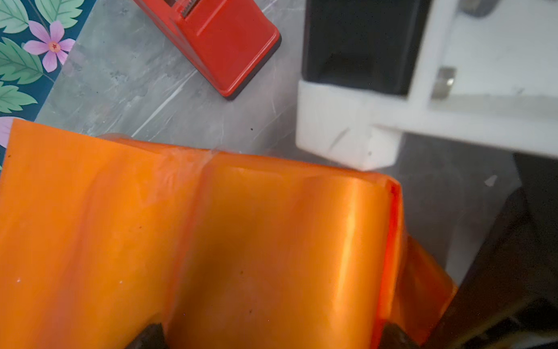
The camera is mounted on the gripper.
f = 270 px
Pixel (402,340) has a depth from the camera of 8cm.
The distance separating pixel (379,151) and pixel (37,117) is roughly 45cm.
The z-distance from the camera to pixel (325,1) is 7cm.
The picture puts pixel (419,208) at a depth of 14cm.
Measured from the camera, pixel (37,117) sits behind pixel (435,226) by 22cm.
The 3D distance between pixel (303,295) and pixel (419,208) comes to 10cm.
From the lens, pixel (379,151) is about 8cm away.
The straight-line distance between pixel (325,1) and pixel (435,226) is 11cm.
